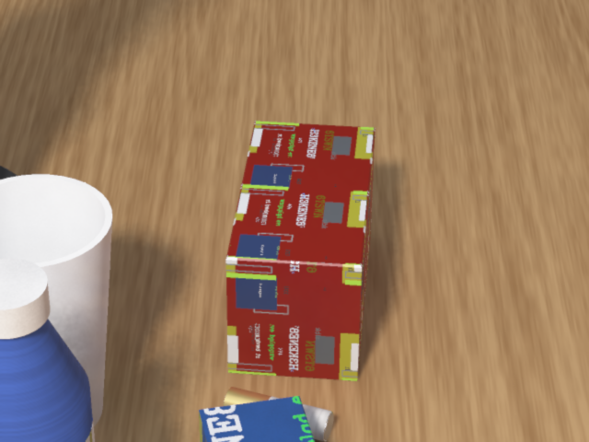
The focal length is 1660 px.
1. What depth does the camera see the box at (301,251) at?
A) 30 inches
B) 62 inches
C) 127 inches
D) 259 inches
A) 30 inches
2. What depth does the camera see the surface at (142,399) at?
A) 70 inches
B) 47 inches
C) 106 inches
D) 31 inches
D) 31 inches
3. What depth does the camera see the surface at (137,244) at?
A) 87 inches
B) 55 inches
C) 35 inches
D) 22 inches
C) 35 inches
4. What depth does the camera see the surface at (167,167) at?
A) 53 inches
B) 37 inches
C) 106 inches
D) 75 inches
B) 37 inches
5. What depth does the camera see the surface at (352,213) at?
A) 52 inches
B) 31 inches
B) 31 inches
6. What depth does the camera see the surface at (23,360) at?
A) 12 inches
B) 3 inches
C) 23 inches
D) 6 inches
C) 23 inches
